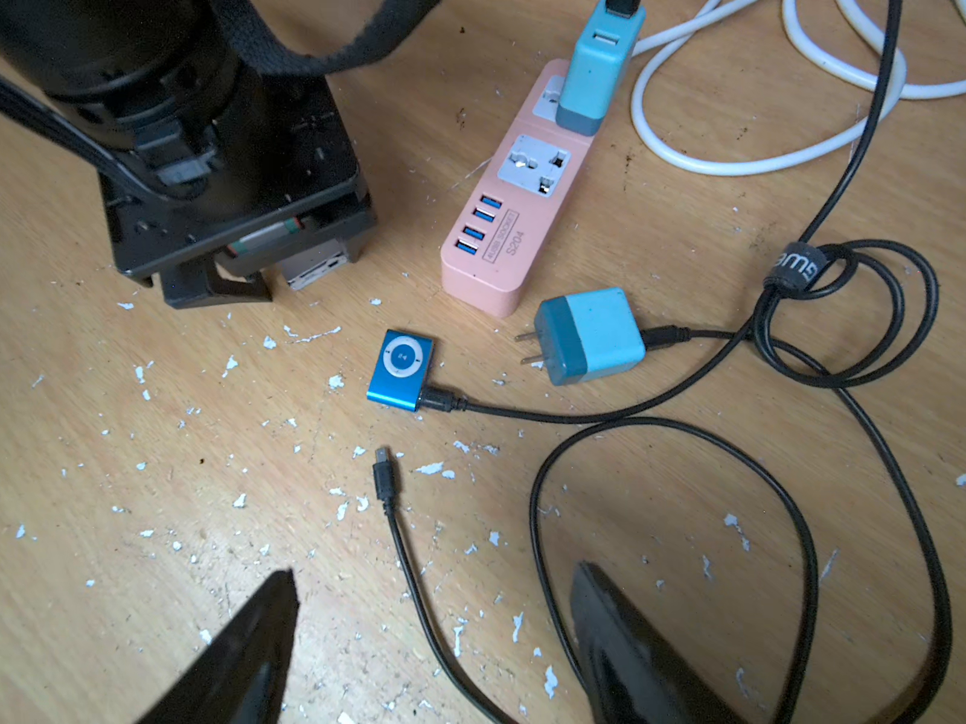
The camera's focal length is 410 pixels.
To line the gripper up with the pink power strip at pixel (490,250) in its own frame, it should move 3.5 centimeters to the right and 3.8 centimeters up.
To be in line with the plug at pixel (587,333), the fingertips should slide 8.2 centimeters to the right.
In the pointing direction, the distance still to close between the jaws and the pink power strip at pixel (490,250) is 16.2 centimeters.
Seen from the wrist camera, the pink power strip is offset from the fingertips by 3.5 centimeters to the right.
